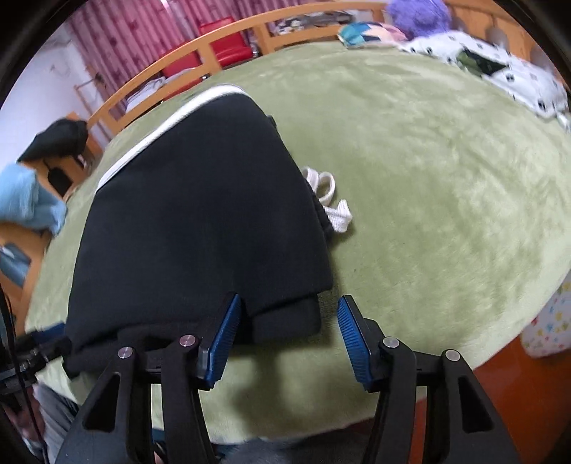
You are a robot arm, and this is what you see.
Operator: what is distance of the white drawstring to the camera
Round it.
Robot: around 18 centimeters
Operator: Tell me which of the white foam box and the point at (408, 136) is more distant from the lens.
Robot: no white foam box visible
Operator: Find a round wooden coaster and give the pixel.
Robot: not in the image
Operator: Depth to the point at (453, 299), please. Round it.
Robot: around 11 centimeters
